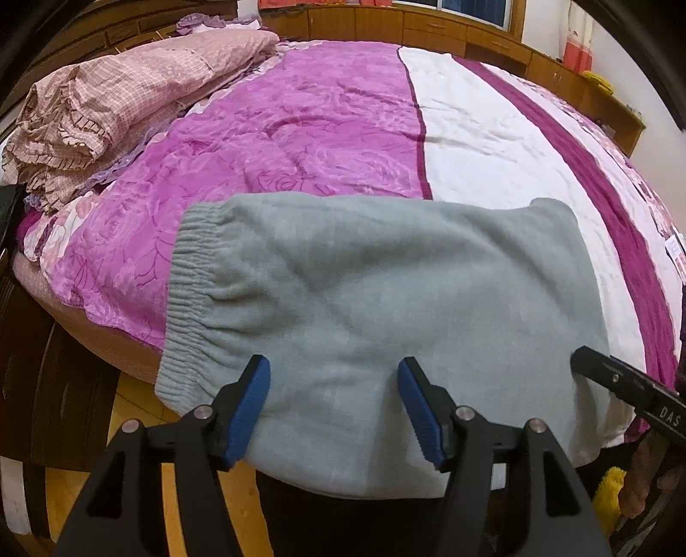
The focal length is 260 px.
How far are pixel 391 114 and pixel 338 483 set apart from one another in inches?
17.08

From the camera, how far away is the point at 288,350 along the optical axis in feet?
0.400

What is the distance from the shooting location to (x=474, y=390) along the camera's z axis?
116 millimetres

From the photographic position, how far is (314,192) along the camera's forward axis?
0.648 ft

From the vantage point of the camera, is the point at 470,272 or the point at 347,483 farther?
the point at 470,272

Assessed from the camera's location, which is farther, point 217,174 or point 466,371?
point 217,174

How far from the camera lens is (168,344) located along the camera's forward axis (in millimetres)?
121

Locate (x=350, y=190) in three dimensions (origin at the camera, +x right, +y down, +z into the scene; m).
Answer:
(0.015, -0.082, 0.200)

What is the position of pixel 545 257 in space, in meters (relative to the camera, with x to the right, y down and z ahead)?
(0.156, -0.025, 0.142)

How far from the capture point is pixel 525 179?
0.771ft

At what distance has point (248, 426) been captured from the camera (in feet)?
0.264

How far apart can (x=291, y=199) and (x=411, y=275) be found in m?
0.075

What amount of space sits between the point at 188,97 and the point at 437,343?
61.9 centimetres

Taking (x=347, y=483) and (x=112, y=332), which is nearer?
(x=347, y=483)

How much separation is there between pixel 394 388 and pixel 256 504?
1.866ft

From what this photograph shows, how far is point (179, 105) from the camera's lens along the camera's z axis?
1.218 ft

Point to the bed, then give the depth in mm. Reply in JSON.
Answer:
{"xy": [493, 141], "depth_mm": 285}

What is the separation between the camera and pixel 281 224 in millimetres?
124
